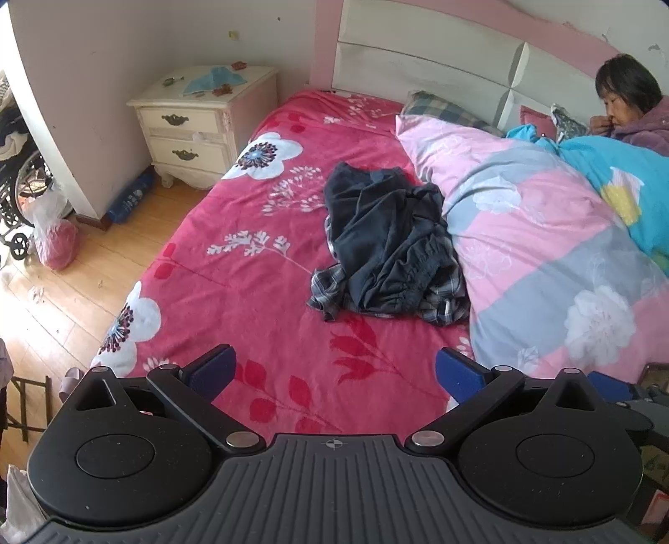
the pink quilt near x=523, y=234 compared to the clothes near x=389, y=247, nearer:
The pink quilt
farther item, the surface at x=377, y=34 vs the surface at x=483, y=33:
The surface at x=377, y=34
larger camera distance the surface at x=83, y=232 or the surface at x=331, y=305:
The surface at x=83, y=232
